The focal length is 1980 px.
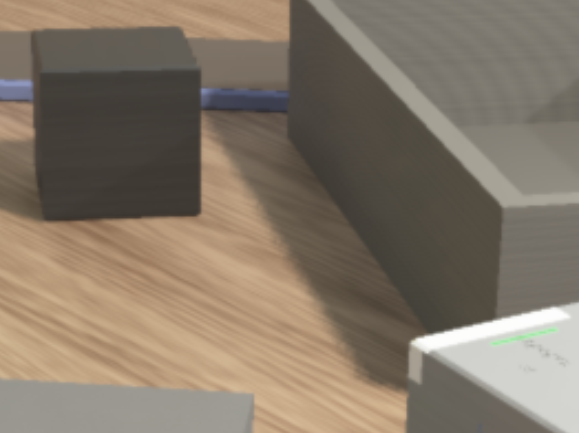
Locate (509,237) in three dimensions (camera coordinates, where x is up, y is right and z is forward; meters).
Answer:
(-0.005, 0.052, 0.466)

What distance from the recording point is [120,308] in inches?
21.37

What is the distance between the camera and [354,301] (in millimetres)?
551

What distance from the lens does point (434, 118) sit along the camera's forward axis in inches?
20.82

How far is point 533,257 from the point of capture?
469mm

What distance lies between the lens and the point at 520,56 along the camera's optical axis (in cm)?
69.3

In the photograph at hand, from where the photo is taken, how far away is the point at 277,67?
2.445 feet

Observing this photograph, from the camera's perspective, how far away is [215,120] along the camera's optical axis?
2.324 ft

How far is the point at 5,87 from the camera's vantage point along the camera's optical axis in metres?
0.721

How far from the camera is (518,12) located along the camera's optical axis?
27.06 inches
